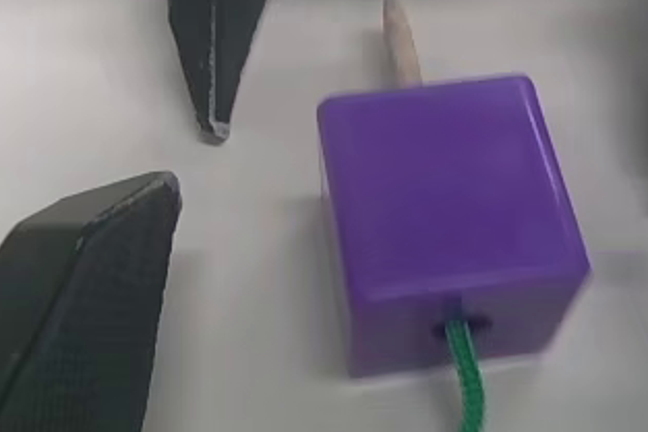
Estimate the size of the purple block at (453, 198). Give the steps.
Physical span ≈ 3.0 cm
Opposite edges: (438, 84), (469, 318)
Span in pixels = √((469 - 438)² + (318 - 84)²) = 236 px
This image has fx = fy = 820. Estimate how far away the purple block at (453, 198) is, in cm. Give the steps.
Depth = focal length × physical span / span in pixels = 820 × 3.0 / 236 = 10.4 cm
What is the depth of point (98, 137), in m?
0.138
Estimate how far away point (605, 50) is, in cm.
14.5
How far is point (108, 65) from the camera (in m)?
0.146
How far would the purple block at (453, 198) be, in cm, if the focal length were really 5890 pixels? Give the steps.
Depth = focal length × physical span / span in pixels = 5890 × 3.0 / 236 = 74.9 cm
